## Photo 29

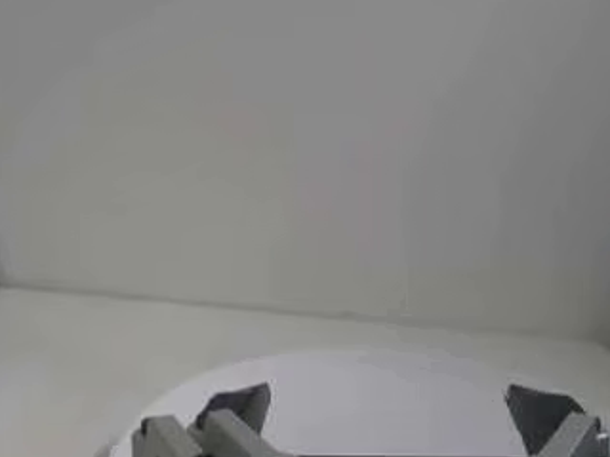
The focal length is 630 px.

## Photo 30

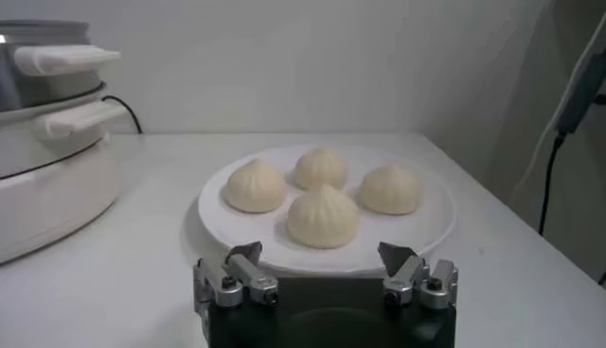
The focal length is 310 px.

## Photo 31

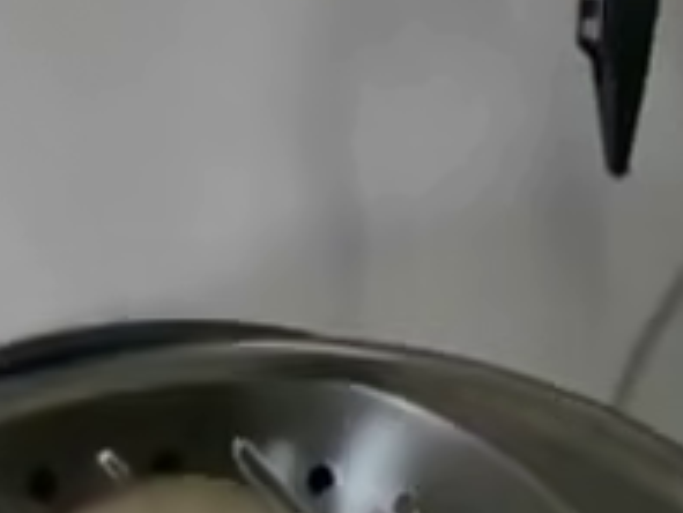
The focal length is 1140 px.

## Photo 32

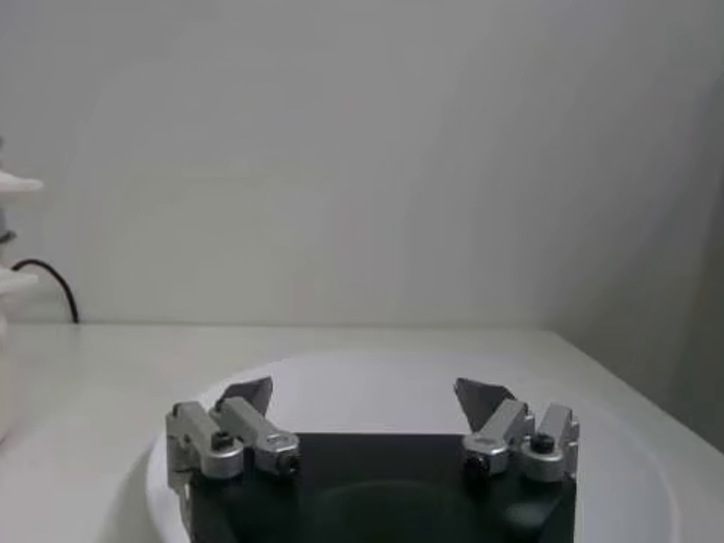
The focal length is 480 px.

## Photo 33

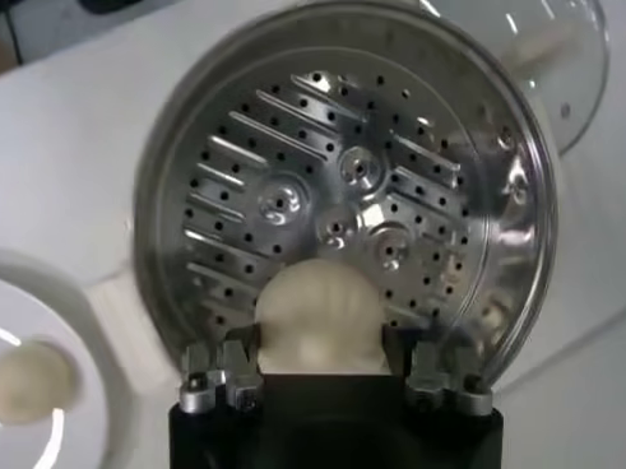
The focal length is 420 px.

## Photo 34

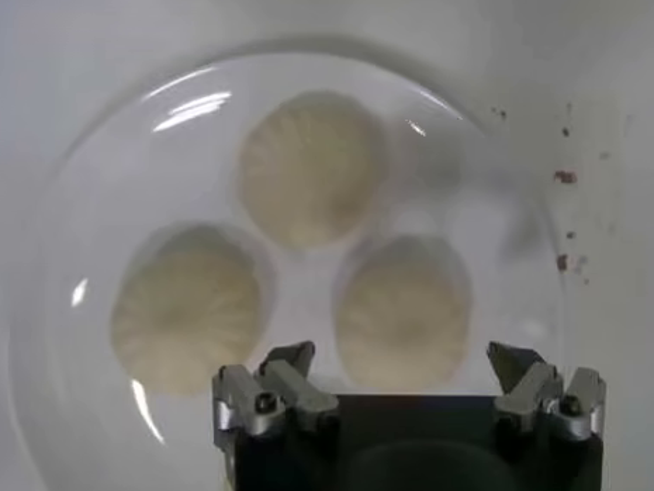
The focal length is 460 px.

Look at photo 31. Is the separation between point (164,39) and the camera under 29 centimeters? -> No.
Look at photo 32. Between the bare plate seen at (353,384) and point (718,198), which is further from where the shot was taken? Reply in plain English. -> Point (718,198) lies farther out.
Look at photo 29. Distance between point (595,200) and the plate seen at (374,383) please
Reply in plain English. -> About 32.7 centimeters apart.
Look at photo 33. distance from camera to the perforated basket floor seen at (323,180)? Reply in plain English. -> Its depth is about 33.0 centimeters.
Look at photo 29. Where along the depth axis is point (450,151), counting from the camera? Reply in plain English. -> Looks like 61.3 centimeters.
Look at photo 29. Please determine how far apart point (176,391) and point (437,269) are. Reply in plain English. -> I'd say 33.6 centimeters.
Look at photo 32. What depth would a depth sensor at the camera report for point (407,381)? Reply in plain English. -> I'd estimate 44.5 centimeters.
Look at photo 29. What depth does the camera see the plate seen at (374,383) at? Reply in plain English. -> Roughly 45.2 centimeters from the viewpoint.
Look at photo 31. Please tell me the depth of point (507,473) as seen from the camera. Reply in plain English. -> Its depth is about 26.1 centimeters.
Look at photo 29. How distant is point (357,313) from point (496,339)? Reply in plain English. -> approx 14.6 centimeters
